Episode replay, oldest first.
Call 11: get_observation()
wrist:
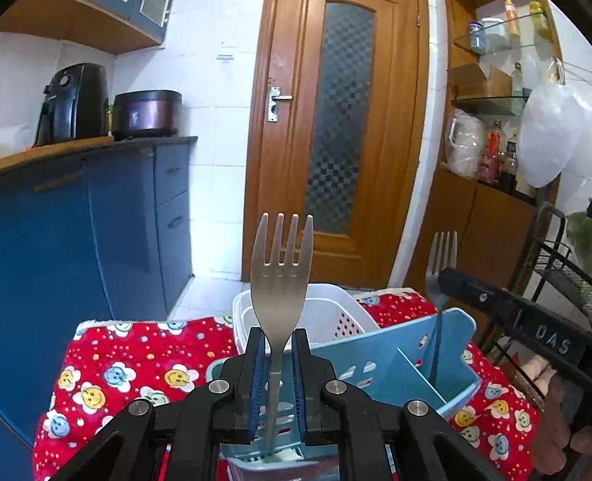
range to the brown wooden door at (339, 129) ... 1.198 m
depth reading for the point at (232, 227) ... 1.356 m
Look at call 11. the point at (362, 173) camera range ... 1.278 m
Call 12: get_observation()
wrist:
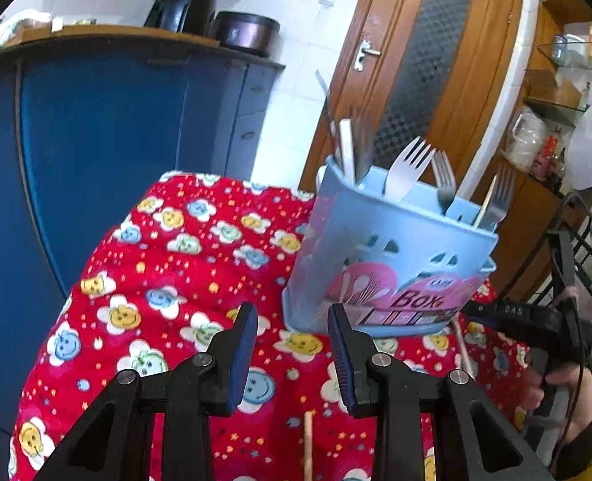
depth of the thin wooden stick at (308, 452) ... 0.130 m
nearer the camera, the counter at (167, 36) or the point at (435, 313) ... The point at (435, 313)
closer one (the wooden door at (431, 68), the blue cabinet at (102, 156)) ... The blue cabinet
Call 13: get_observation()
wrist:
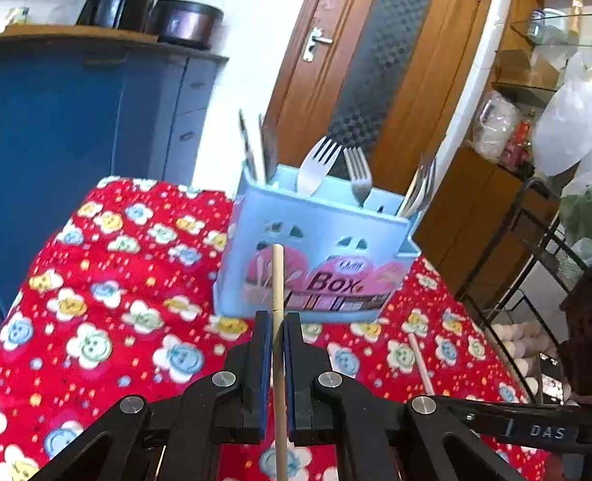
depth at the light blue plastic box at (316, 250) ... 0.244 m
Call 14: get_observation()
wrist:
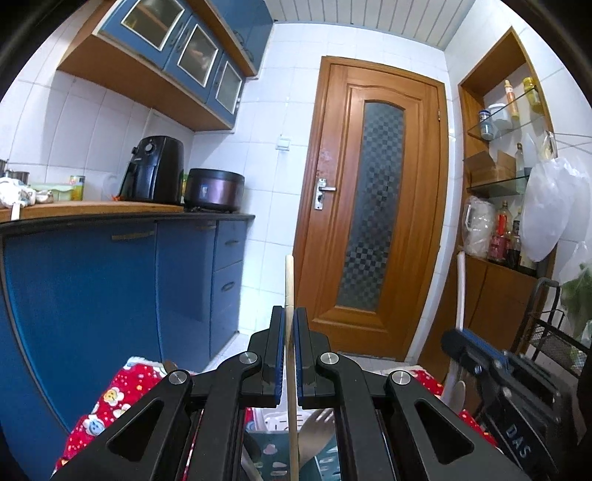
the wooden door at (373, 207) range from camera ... 1.220 m
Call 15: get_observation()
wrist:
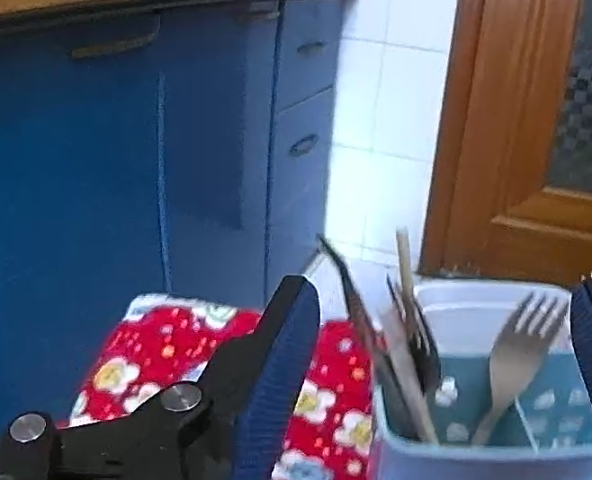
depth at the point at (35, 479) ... 0.069 m
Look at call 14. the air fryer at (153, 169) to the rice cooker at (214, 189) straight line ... 0.356 m
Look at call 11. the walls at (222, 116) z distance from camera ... 1.140 m
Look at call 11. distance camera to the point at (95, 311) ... 0.520 m
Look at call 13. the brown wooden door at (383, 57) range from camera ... 1.175 m
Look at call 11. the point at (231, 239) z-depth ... 1.383 m
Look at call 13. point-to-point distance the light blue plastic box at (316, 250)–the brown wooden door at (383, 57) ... 1.337 m
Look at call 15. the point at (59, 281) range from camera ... 0.645 m
